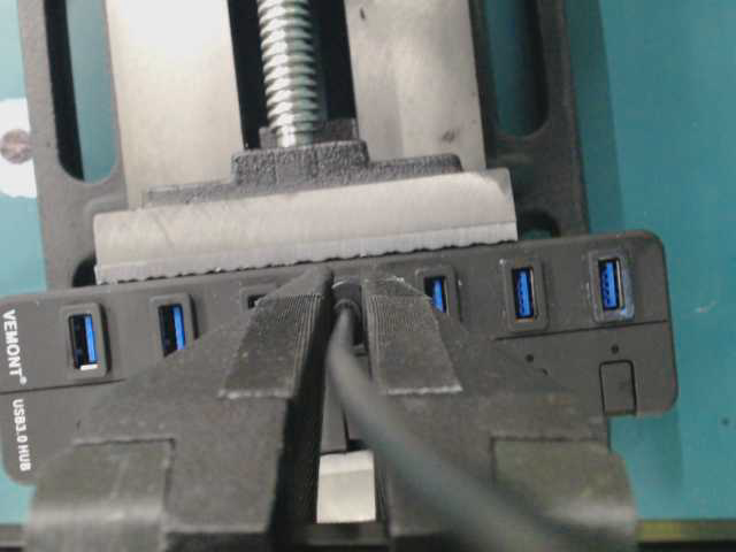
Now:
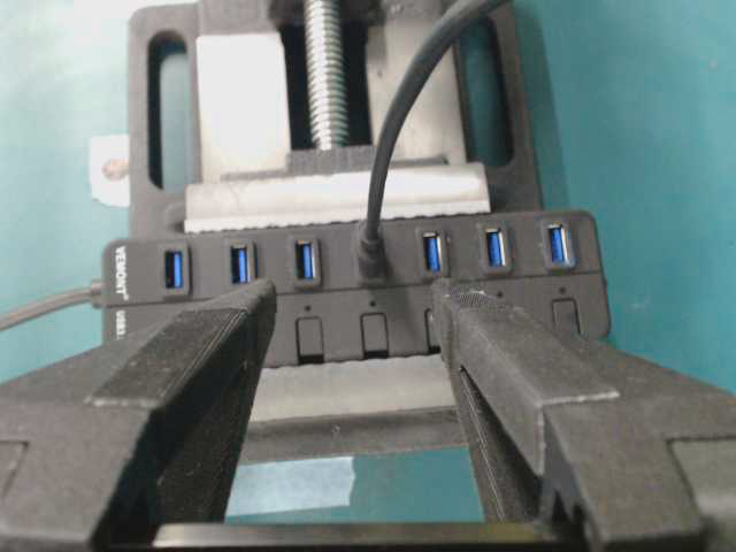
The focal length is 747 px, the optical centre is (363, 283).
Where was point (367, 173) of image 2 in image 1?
[346, 184]
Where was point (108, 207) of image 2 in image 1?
[14, 199]
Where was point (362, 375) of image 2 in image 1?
[346, 474]
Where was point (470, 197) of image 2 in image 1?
[491, 219]
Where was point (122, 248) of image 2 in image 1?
[11, 313]
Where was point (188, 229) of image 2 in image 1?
[100, 278]
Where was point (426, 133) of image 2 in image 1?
[428, 102]
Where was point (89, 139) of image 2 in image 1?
out of view
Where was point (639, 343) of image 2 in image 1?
[700, 357]
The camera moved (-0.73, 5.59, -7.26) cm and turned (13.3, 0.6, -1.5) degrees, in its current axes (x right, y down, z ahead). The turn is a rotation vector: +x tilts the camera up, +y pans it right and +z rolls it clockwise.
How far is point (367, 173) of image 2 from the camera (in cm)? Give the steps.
Same point in image 1: (346, 184)
Lens distortion: small
Corrected for the turn = (346, 184) rotated by (-13.3, -0.6, 1.5) degrees = (339, 358)
Disparity in y = 358 − 173 = 185 px
Pixels from centre = 358 − 283 = 75 px
Depth = (focal length × move down − pixels from centre × move ahead) ÷ disparity = (747 × 5.59 − 75 × (-7.26)) ÷ 185 = (4175.73 − (-544.5)) ÷ 185 = 4720.23 ÷ 185 = 25.5 cm
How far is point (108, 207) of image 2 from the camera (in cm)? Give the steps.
Same point in image 1: (14, 199)
Lens distortion: small
Corrected for the turn = (14, 199) rotated by (-13.3, -0.6, 1.5) degrees = (5, 364)
Disparity in y = 364 − 207 = 157 px
Pixels from centre = 364 − 283 = 81 px
Depth = (focal length × move down − pixels from centre × move ahead) ÷ disparity = (747 × 5.59 − 81 × (-7.26)) ÷ 157 = (4175.73 − (-588.06)) ÷ 157 = 4763.79 ÷ 157 = 30.3 cm
